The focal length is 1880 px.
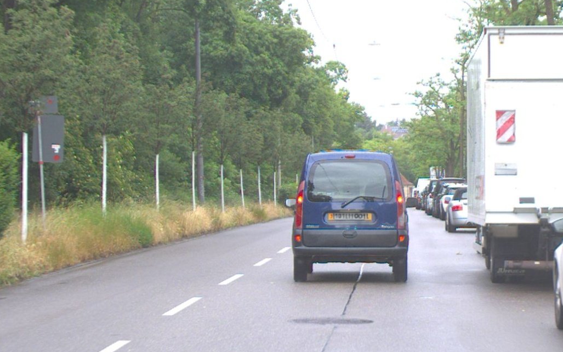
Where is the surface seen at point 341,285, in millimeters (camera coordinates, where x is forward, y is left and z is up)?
(25219, -802, -1459)

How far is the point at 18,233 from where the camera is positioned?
2816 centimetres

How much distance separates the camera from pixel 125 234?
124ft

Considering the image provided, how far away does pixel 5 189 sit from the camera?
89.7 ft

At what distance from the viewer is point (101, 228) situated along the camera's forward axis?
36.2m

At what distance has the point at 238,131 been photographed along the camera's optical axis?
69.1 metres

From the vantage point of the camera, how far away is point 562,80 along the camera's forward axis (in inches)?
942

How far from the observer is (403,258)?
25458 millimetres

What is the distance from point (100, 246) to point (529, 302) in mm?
14610

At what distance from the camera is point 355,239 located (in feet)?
82.8

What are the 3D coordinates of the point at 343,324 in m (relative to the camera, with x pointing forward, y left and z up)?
(18.80, -0.62, -1.48)

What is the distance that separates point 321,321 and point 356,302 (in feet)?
8.57

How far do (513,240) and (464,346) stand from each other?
24.7ft

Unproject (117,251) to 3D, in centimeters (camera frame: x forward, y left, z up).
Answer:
(3629, 317, -144)

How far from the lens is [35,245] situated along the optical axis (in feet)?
107
